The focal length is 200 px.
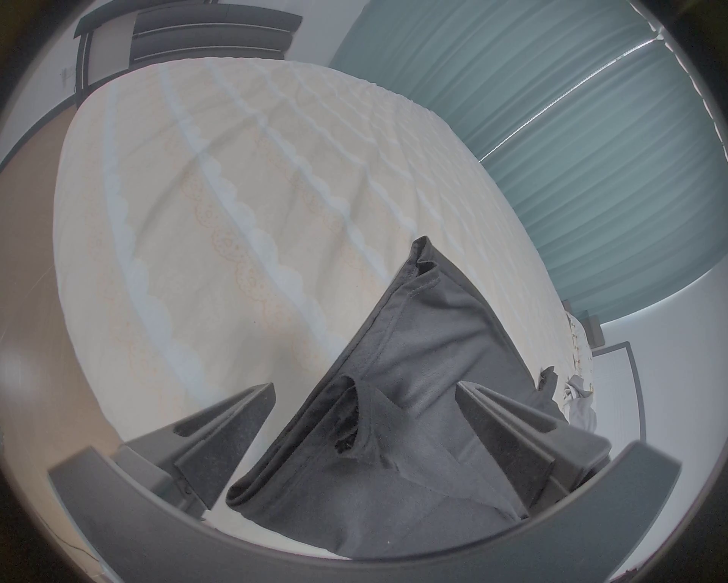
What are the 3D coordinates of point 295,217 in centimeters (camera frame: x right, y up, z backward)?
(-5.1, 5.6, -13.9)

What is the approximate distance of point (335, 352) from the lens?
125 millimetres

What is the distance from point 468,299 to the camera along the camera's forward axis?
8.45 inches

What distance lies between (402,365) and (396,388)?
1.8 cm

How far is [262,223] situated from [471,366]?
231mm

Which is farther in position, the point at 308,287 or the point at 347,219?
the point at 347,219

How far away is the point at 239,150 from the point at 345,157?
11.7 cm

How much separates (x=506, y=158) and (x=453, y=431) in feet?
5.15

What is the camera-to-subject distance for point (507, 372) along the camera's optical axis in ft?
0.75

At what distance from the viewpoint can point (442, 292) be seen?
0.19 meters

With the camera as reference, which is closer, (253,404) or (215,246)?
(253,404)

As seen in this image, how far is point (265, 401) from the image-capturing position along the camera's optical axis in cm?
8.2

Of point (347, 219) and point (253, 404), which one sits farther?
point (347, 219)

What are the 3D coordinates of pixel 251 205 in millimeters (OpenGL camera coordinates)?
(-80, 62, -123)

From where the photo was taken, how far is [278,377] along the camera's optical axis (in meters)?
0.10

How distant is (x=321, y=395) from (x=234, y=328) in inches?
2.49

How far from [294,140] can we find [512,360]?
405 mm

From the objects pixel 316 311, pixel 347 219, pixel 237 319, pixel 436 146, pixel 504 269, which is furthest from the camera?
pixel 436 146

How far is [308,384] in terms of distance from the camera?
0.11 metres

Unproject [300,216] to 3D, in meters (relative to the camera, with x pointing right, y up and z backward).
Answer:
(-0.048, 0.057, -0.142)

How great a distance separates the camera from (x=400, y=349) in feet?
0.48

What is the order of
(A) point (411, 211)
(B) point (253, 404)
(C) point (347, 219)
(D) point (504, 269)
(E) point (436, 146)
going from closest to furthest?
(B) point (253, 404), (C) point (347, 219), (A) point (411, 211), (D) point (504, 269), (E) point (436, 146)

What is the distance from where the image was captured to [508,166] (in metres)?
0.99
